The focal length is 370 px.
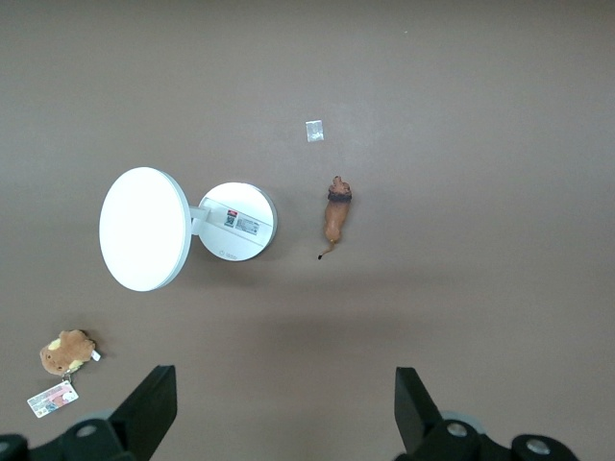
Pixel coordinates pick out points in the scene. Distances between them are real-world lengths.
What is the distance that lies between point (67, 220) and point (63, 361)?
0.743 feet

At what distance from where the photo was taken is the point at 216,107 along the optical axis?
1.858 feet

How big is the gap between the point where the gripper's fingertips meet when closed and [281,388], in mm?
485

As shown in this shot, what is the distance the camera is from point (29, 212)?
1.980 feet

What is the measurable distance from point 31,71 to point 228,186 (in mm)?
369

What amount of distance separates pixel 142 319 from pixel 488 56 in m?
0.671

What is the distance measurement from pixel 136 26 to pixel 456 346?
698mm

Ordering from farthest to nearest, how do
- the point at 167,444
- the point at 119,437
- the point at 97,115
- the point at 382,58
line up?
the point at 167,444 → the point at 97,115 → the point at 382,58 → the point at 119,437

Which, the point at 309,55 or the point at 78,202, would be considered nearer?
the point at 309,55

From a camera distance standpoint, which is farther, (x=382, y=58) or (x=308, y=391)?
(x=308, y=391)

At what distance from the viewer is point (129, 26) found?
562 millimetres

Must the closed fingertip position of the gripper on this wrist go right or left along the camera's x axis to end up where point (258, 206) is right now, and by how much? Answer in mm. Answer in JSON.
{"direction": "left", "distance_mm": 65}

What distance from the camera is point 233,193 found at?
1.788 ft

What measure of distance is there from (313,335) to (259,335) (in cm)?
8.7

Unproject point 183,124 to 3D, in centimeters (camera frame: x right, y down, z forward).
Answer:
(-19.7, -17.0, 57.2)

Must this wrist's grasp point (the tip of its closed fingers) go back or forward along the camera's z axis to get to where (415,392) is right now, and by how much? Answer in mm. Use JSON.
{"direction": "back", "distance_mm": 37}

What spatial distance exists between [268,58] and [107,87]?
25.7 centimetres

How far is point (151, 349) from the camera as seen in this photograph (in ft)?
2.020

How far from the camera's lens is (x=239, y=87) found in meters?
0.561

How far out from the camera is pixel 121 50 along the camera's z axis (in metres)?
0.566

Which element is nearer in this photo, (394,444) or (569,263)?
(569,263)

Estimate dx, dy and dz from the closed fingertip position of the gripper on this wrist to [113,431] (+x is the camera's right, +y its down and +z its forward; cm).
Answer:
(-4.6, -0.6, -5.8)

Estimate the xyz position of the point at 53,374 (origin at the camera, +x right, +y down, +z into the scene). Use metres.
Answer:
(-0.439, 0.238, 0.630)

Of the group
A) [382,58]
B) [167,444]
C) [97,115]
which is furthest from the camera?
[167,444]

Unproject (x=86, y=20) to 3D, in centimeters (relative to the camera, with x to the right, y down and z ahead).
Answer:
(-34.2, -32.8, 56.5)

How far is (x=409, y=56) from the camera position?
1.777 ft

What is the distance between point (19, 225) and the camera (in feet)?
1.990
